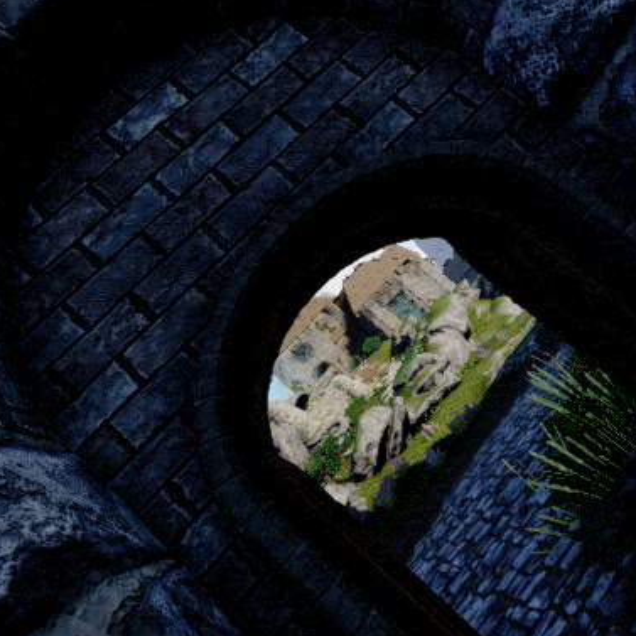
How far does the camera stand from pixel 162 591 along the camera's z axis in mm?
1762

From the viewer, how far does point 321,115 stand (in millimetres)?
2857

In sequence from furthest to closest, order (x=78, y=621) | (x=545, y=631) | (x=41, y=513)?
(x=545, y=631), (x=41, y=513), (x=78, y=621)

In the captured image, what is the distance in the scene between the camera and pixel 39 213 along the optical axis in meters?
2.70

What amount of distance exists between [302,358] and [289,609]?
46996 mm

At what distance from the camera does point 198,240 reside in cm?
264

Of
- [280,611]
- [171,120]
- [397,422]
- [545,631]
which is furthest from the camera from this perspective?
[397,422]

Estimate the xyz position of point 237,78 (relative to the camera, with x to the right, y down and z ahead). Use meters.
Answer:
(-0.42, -1.25, 2.94)

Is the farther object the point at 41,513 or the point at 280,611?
the point at 280,611

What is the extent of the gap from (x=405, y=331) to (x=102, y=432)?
128 feet

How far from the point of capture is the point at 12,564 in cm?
150

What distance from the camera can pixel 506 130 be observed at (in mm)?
2815

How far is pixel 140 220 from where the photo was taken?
268 cm

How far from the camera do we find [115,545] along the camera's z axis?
1.79m

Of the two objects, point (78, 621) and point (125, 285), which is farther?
point (125, 285)

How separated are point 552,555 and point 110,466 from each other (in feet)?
14.1

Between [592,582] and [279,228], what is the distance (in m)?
3.58

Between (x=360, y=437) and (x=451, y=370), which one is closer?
(x=360, y=437)

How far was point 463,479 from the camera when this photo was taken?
1043 centimetres

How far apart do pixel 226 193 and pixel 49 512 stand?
1.64 metres

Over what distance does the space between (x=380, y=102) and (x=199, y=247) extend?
1220 mm

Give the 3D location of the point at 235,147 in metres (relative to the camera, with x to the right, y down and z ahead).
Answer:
(-0.41, -0.85, 2.80)

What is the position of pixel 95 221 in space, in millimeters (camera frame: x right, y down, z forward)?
(-1064, -454, 2678)
